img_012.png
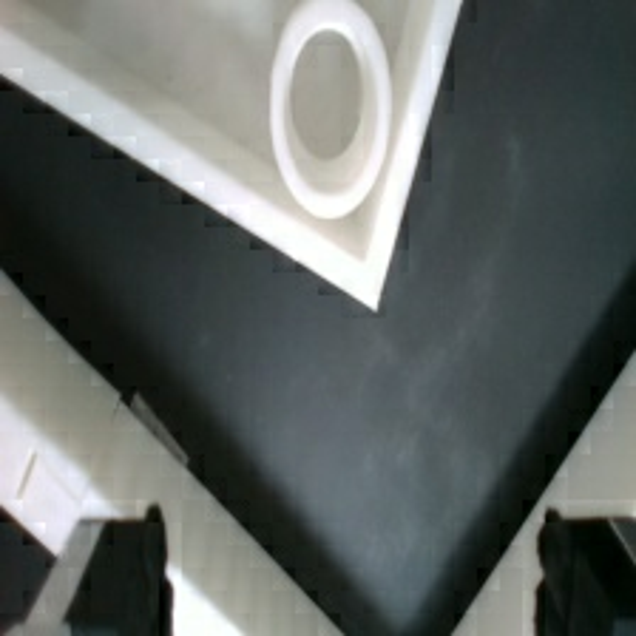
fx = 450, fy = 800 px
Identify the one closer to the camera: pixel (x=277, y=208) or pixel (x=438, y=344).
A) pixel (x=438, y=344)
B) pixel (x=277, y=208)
B) pixel (x=277, y=208)
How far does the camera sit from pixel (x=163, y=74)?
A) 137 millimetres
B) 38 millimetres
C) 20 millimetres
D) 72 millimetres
A) 137 millimetres
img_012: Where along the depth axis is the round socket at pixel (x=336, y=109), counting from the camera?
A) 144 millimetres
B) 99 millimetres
A) 144 millimetres
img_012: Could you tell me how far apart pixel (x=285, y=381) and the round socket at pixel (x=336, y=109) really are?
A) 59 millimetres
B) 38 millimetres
A) 59 millimetres
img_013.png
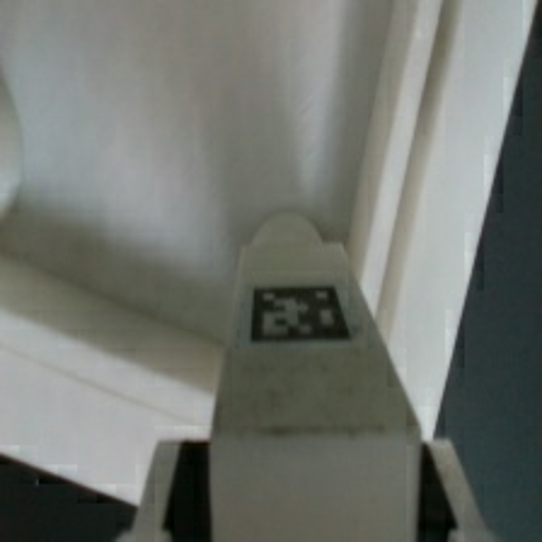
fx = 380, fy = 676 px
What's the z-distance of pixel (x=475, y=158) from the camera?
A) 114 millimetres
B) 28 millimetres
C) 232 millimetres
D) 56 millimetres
A) 114 millimetres
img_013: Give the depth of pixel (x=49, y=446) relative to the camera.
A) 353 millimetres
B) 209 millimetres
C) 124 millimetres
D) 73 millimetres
C) 124 millimetres
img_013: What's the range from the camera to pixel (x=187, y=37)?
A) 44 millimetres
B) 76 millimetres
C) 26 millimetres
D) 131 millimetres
D) 131 millimetres
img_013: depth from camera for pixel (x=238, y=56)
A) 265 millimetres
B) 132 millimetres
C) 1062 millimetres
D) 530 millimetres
B) 132 millimetres
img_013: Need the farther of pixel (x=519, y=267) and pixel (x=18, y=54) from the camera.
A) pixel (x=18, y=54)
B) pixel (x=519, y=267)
B) pixel (x=519, y=267)
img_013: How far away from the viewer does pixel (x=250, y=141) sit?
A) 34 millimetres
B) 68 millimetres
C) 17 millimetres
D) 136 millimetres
D) 136 millimetres
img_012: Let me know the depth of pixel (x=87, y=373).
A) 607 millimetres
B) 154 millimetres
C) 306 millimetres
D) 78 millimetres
B) 154 millimetres
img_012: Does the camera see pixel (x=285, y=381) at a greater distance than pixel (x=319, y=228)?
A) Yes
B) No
A) Yes
